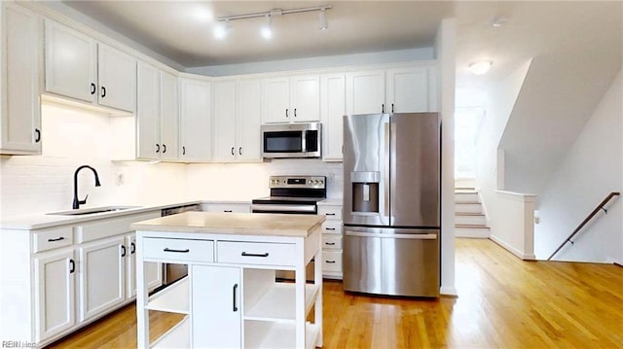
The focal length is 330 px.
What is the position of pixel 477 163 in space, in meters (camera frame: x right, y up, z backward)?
(3.53, 0.23, -7.04)

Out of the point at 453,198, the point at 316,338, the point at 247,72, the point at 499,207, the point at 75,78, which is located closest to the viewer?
the point at 316,338

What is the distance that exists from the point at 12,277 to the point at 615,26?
5.67 meters

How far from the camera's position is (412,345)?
231 centimetres

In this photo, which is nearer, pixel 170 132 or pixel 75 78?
pixel 75 78

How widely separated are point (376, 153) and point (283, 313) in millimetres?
1877

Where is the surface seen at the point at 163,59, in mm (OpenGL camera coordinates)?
(-1897, 1468, -4230)

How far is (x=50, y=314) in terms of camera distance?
2203mm

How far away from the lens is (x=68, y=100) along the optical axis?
2.62 m

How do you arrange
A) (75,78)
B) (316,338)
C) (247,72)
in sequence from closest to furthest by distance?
(316,338), (75,78), (247,72)

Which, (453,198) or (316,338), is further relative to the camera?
(453,198)

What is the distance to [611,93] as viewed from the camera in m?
4.43

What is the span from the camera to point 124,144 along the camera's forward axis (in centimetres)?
333

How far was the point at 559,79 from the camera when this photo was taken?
14.5 feet

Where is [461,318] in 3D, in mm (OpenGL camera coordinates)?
(1252, -1199, -2756)

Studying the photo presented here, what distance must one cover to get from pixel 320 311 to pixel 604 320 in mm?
2356

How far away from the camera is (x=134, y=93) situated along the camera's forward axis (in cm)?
329

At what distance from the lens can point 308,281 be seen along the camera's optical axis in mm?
3527

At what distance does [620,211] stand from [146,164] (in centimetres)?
598

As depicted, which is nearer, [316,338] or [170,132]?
[316,338]

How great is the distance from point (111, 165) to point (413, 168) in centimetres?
301

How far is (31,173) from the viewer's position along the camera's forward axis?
103 inches

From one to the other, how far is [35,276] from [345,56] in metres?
3.73
